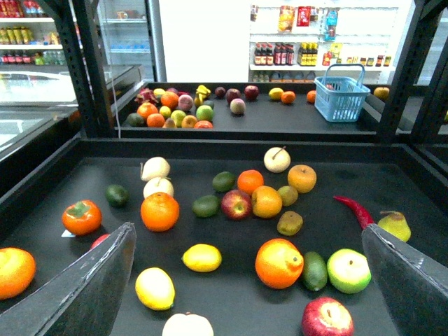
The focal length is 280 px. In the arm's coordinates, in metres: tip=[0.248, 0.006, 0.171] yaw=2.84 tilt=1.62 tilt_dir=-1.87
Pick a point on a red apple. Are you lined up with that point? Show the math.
Red apple: at (327, 319)
Going straight down, the gripper lands: below the picture
Error right in the picture ≈ 0.145 m
Error up in the picture ≈ 0.201 m
Picture right, in the arm's axes = (cos(yaw), sin(yaw)) = (cos(2.84), sin(2.84)) = (-0.955, 0.297)
Picture up, in the arm's axes = (-sin(yaw), cos(yaw)) = (-0.297, -0.955)
Move = error right · picture right + error up · picture up = 0.145 · (-0.955, 0.297) + 0.201 · (-0.297, -0.955) = (-0.198, -0.149) m
Target = tip + move = (0.248, 0.006) + (-0.198, -0.149) = (0.050, -0.143) m
Distance to move = √((-0.198)² + (-0.149)²) = 0.248 m
Lined up (within 0.02 m)? 0.248 ≥ 0.02, so no
